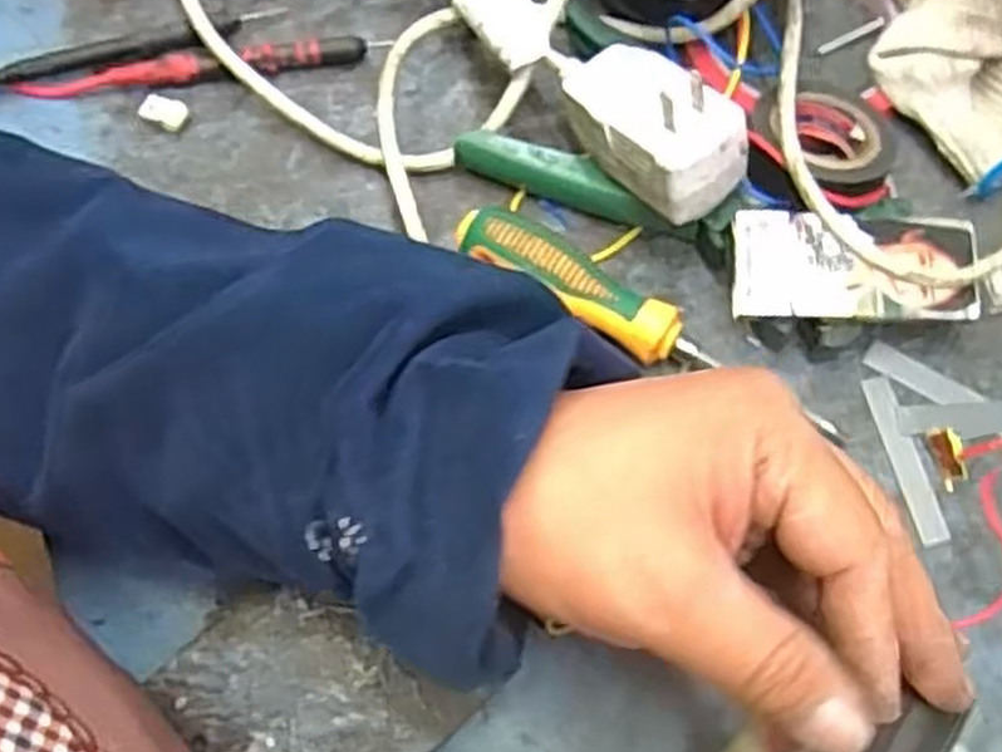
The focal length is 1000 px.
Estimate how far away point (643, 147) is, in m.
0.34
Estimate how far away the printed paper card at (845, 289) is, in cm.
35.8
